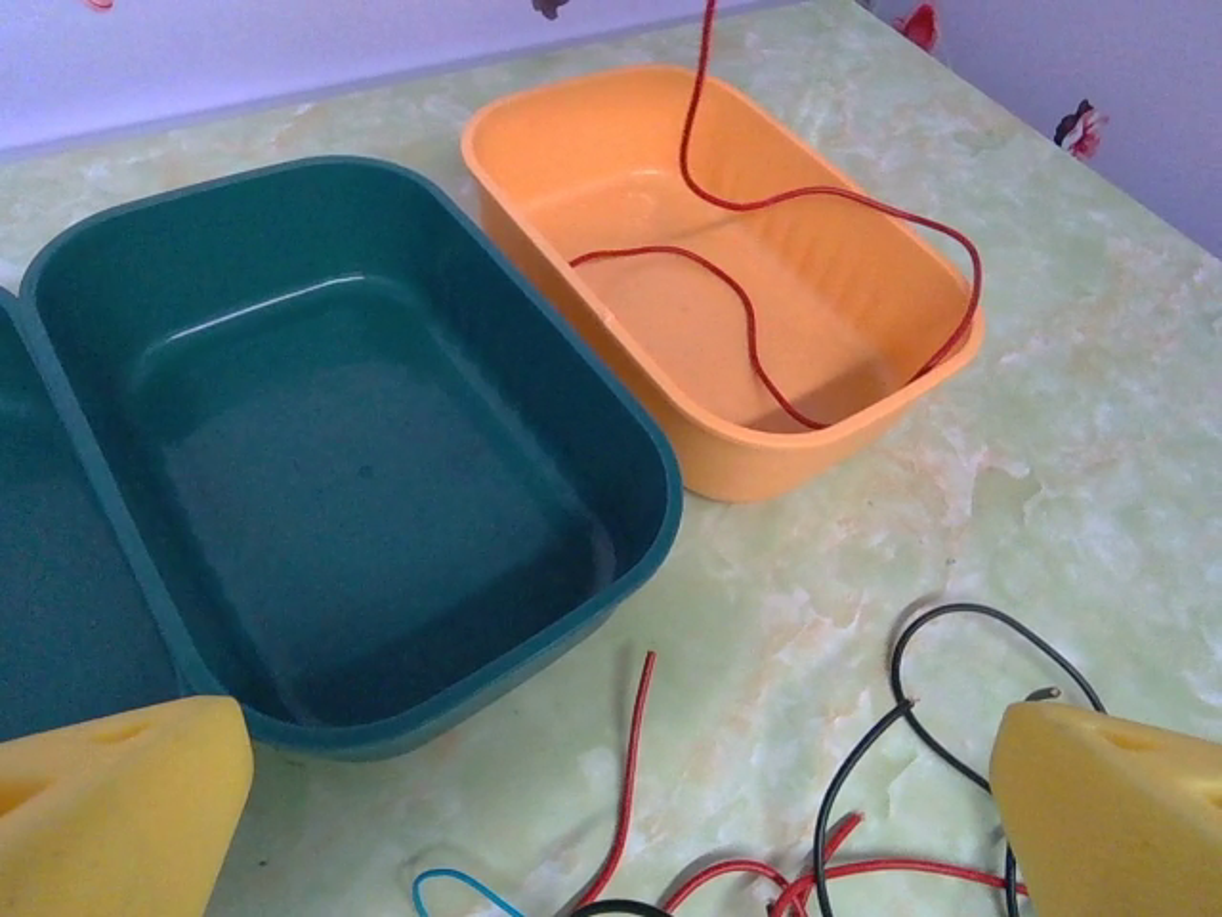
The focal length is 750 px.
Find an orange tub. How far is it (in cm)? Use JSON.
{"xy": [569, 161], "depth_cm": 41.6}
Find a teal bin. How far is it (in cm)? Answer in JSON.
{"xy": [379, 488], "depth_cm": 31.0}
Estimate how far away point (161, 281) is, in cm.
31.4
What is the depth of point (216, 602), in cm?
26.8
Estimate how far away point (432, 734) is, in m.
0.24
